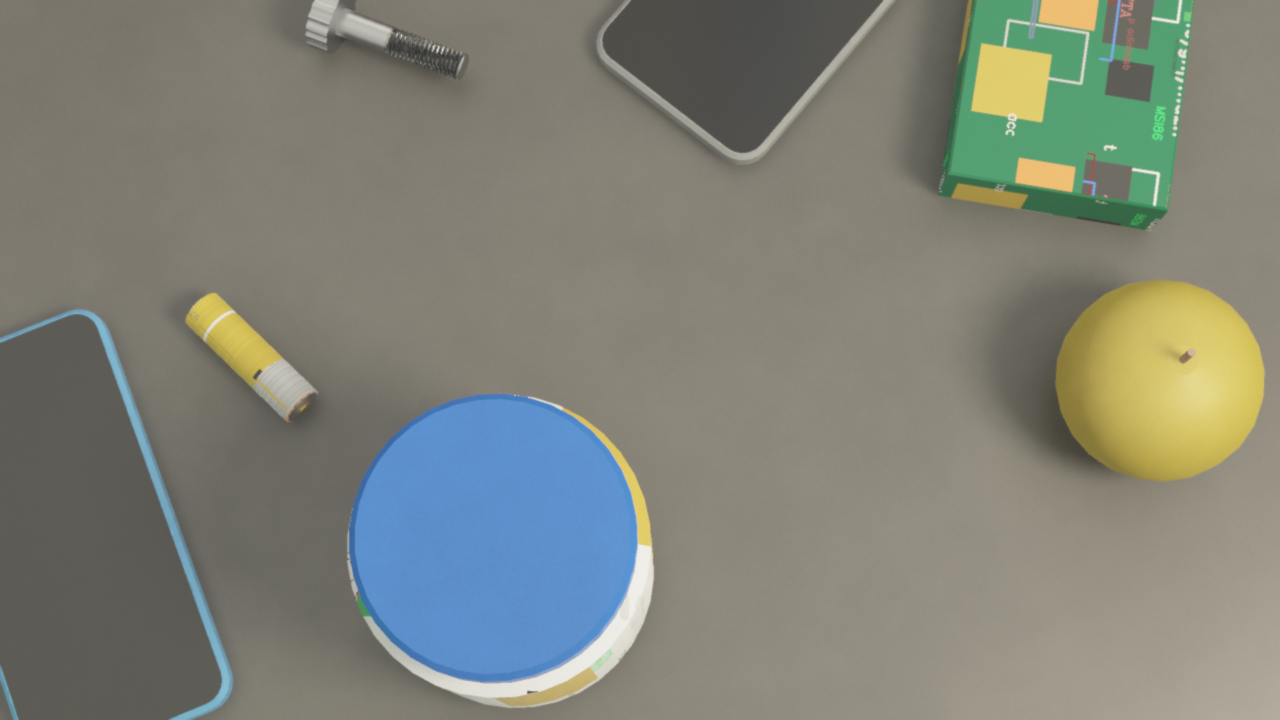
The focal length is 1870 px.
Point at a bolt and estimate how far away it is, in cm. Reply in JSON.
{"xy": [377, 36], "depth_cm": 64.7}
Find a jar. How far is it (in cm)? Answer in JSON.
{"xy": [502, 550], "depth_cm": 52.6}
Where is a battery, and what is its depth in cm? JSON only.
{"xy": [251, 357], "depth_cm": 62.5}
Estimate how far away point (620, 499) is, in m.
0.529
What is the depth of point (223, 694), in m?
0.608
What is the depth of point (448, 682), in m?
0.536
